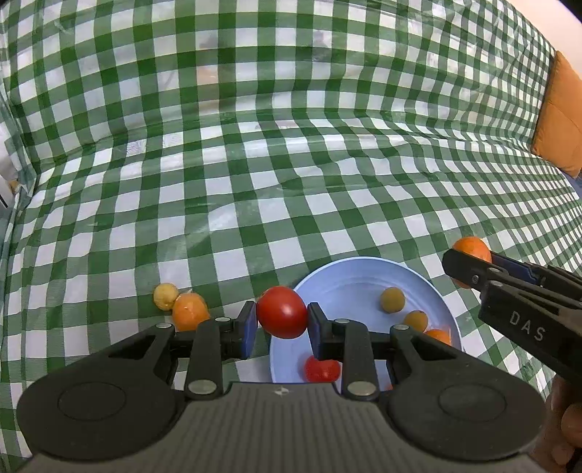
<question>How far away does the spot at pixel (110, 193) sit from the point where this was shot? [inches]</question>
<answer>12.0 inches</answer>
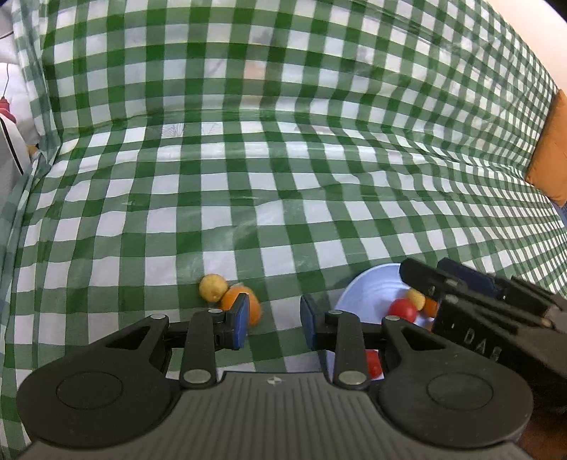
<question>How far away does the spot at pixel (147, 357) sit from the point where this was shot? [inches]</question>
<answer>2.4 inches</answer>
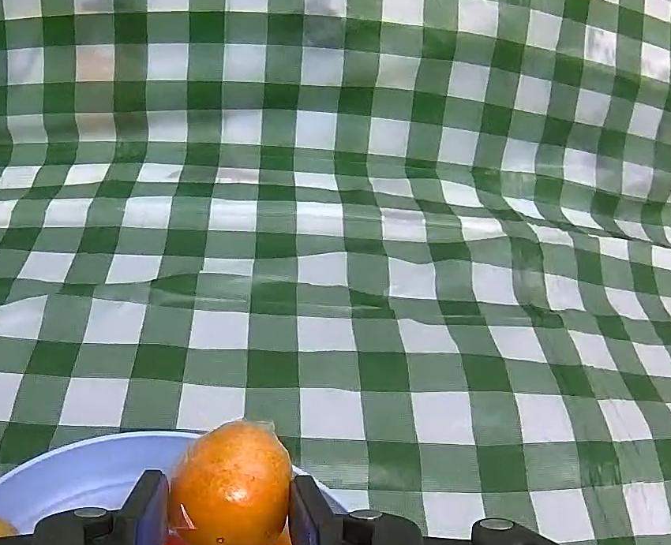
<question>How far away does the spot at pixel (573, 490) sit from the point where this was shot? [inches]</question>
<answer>11.1 inches</answer>
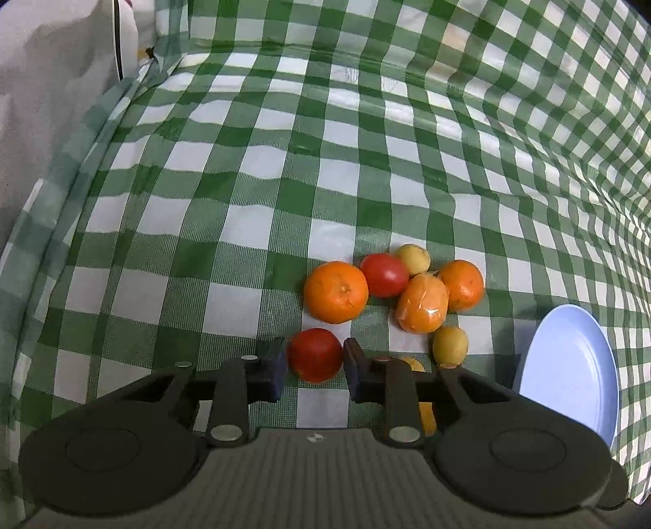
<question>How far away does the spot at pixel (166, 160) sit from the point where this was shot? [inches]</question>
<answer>8.0 inches</answer>
